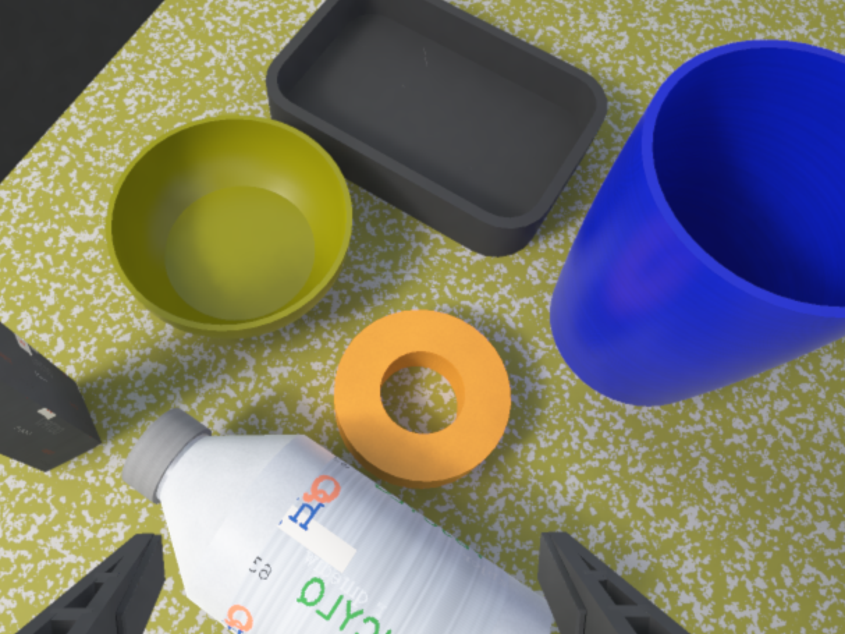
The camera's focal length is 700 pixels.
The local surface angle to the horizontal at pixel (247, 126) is 85 deg.
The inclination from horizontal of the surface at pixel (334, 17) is 89 deg.
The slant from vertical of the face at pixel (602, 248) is 2 deg.
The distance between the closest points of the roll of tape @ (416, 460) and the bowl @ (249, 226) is 0.8 in.
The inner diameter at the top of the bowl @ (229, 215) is 3.5 in.
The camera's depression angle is 67 deg.
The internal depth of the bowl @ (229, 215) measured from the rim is 1.1 in.
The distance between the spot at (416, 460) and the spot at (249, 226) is 4.8 in.
